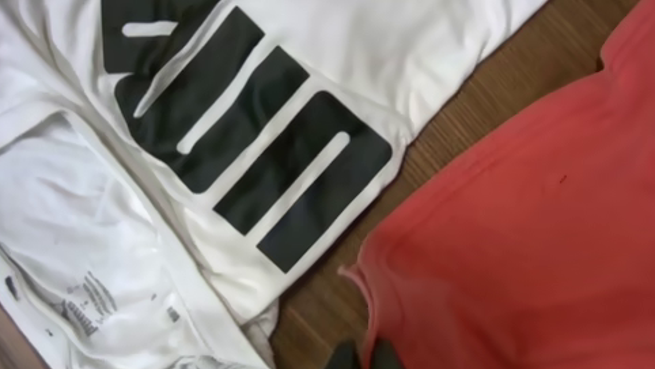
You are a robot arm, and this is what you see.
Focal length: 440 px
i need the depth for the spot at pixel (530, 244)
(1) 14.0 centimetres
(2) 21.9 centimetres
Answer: 2
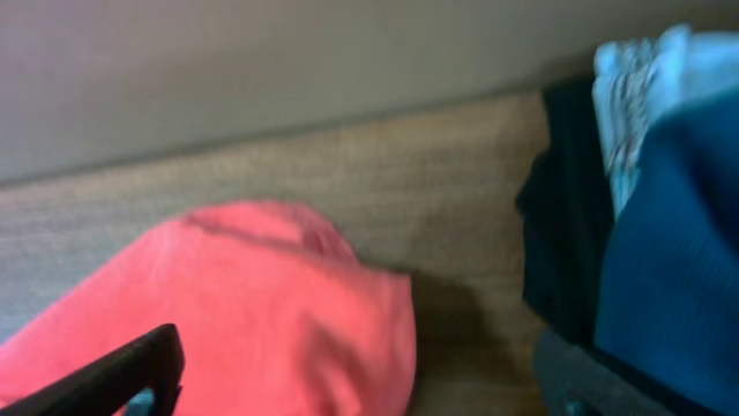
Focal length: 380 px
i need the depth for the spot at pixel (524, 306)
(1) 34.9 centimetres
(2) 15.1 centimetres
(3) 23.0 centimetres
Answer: 2
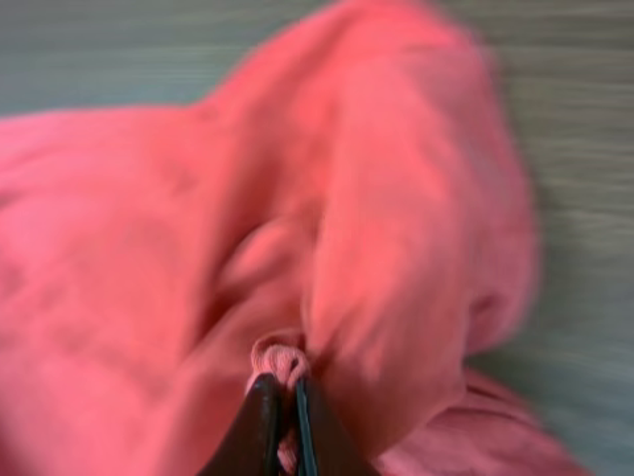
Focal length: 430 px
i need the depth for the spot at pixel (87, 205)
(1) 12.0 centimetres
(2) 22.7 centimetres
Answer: 2
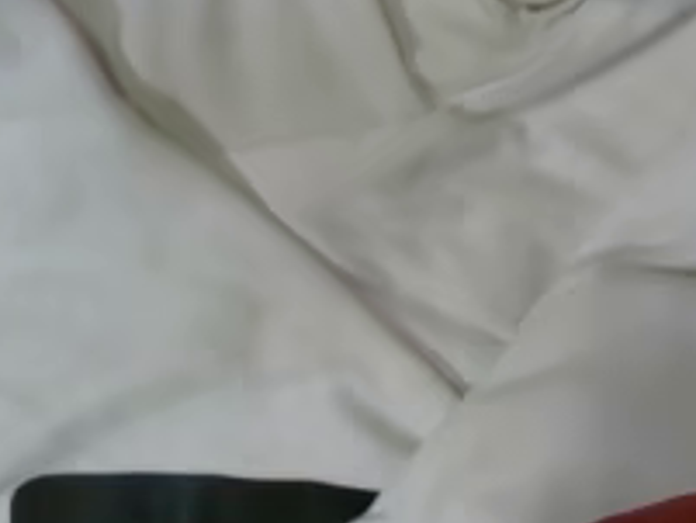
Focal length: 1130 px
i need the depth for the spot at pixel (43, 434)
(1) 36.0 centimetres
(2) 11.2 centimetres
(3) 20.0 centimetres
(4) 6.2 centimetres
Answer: 3
